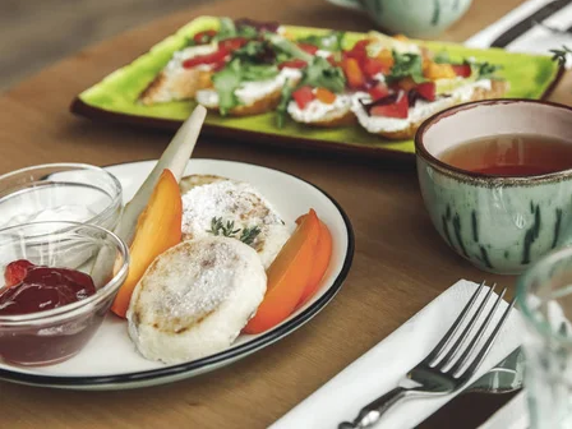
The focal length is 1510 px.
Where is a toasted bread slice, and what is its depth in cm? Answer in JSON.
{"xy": [432, 111], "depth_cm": 98.8}
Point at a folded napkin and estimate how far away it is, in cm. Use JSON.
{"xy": [559, 18], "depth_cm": 115.4}
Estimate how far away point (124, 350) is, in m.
0.80
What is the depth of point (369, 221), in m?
0.92
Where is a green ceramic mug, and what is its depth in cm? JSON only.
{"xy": [517, 202], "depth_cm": 81.7}
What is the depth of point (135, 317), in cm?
79.3
